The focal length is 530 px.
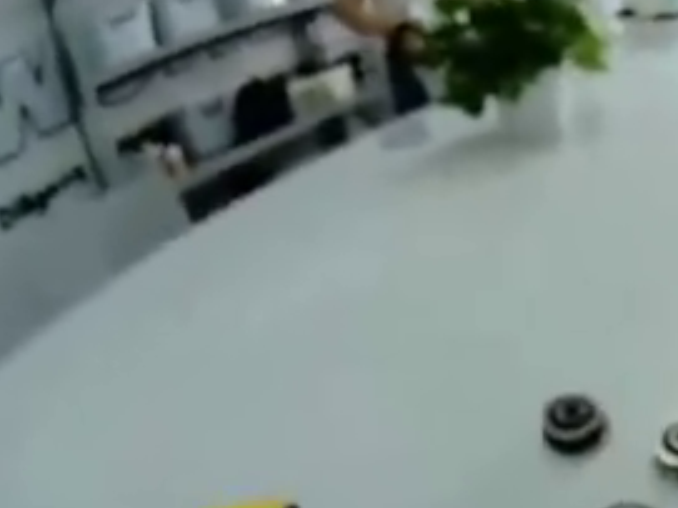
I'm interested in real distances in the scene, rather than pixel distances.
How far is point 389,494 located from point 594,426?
147mm

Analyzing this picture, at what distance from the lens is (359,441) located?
401 millimetres

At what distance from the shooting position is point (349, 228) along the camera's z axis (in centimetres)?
82.4

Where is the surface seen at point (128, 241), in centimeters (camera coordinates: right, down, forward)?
(-54.6, -3.1, 129.2)

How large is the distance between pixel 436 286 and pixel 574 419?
0.906ft

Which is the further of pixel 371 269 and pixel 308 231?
pixel 308 231

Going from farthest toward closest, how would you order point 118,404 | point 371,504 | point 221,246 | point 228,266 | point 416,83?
point 416,83 > point 221,246 > point 228,266 > point 118,404 > point 371,504

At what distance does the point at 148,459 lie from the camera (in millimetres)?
483

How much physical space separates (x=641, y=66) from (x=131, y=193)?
1.43 metres

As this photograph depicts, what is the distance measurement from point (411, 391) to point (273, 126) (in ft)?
7.07

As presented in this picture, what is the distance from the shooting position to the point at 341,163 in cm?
121.4

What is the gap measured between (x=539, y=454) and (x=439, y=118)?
1122mm

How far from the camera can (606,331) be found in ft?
1.30

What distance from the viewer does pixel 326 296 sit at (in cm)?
64.7

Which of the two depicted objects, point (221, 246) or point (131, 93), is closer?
point (221, 246)

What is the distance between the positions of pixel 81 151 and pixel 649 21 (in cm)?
260.8

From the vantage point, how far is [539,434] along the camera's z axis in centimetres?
33.3

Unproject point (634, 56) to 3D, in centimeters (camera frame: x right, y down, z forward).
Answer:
(90.0, -65.1, 142.5)

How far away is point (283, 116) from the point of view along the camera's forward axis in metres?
2.43

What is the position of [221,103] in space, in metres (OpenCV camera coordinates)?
(-0.580, -0.677, 2.393)

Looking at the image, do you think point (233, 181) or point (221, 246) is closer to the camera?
point (221, 246)

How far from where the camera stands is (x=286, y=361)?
0.55 metres

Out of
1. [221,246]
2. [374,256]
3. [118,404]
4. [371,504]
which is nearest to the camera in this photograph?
[371,504]
